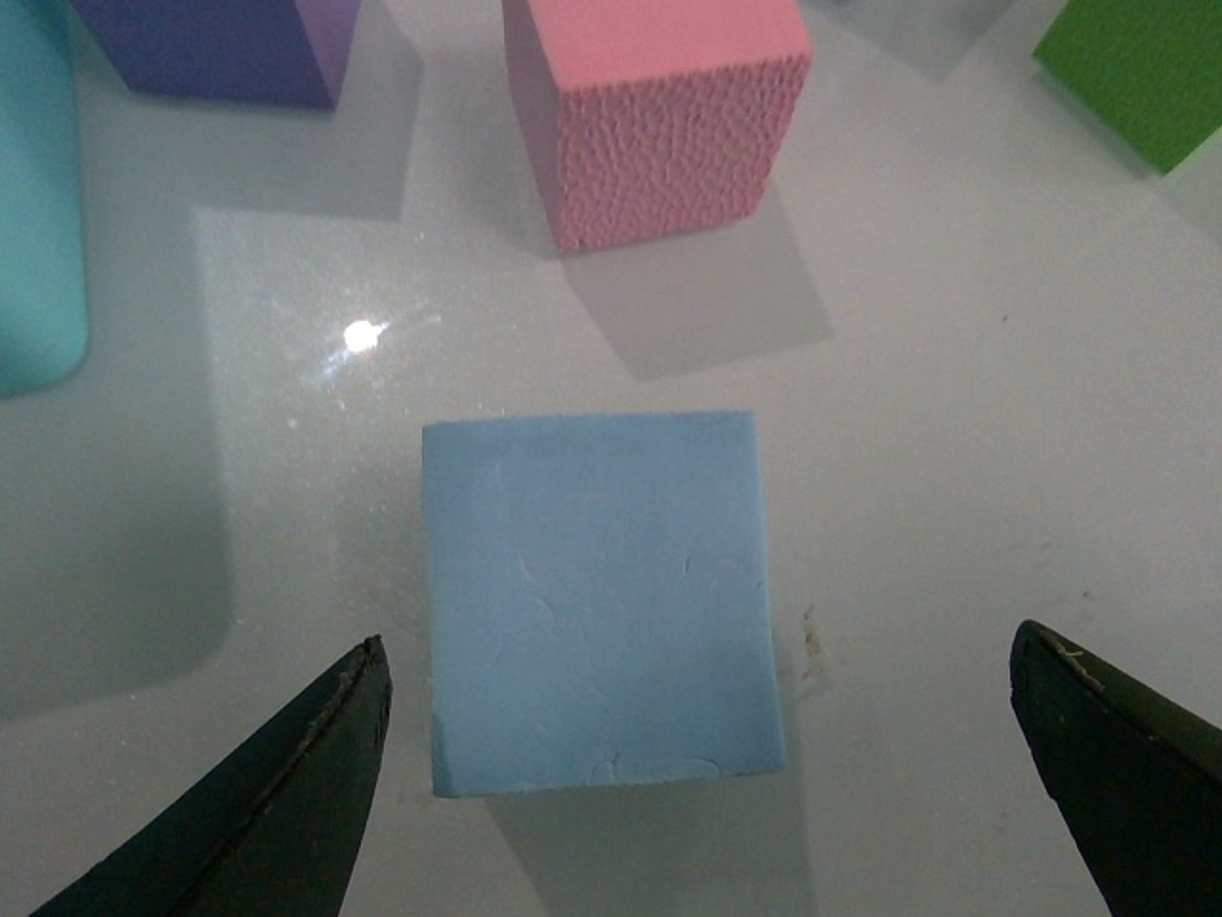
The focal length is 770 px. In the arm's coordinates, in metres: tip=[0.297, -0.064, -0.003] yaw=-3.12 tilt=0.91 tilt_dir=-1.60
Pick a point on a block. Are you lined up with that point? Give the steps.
Block: pixel (600, 595)
Where the gripper would land if lowered straight down: (654, 653)
Offset right in the picture ≈ -0.009 m
Offset up in the picture ≈ 0.008 m
Picture right, in the arm's axes = (cos(yaw), sin(yaw)) = (cos(-3.12), sin(-3.12)) = (-1.000, -0.022)
Picture up, in the arm's axes = (-sin(yaw), cos(yaw)) = (0.022, -1.000)
Move = offset right · picture right + offset up · picture up = -0.009 · (-1.000, -0.022) + 0.008 · (0.022, -1.000) = (0.009, -0.008) m
Target = tip + move = (0.297, -0.064) + (0.009, -0.008) = (0.306, -0.072) m
Distance to move = √(0.009² + (-0.008)²) = 0.012 m
Lined up (within 0.02 m)? 0.012 < 0.02, so yes
